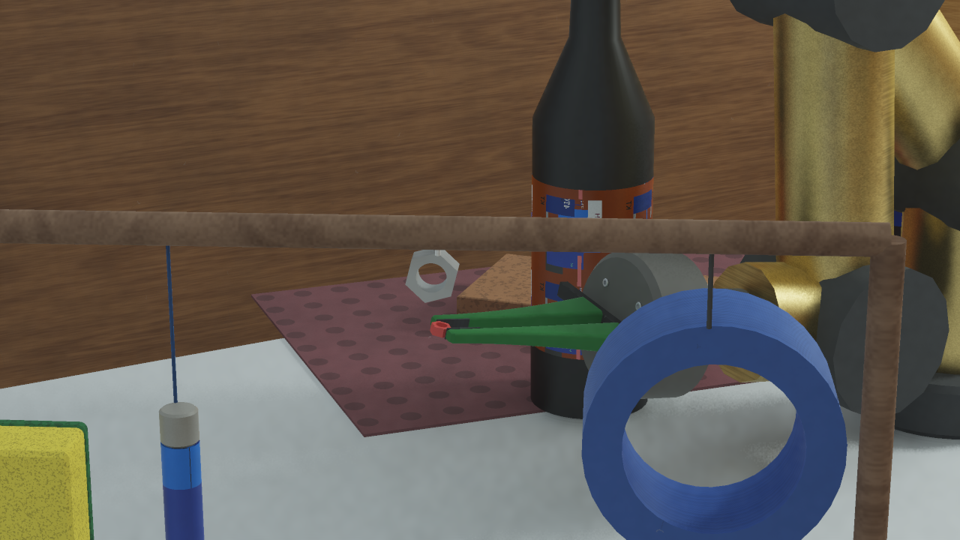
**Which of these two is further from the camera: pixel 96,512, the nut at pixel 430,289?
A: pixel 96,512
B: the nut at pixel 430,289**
A

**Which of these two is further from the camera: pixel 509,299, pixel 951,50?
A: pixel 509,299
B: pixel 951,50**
A

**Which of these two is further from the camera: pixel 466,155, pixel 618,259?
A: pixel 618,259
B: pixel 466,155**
B

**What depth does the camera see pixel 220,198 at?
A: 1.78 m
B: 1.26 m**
A

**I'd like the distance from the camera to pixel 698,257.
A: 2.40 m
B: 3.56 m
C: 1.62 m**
C

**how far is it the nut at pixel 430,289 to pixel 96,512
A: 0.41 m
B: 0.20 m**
A

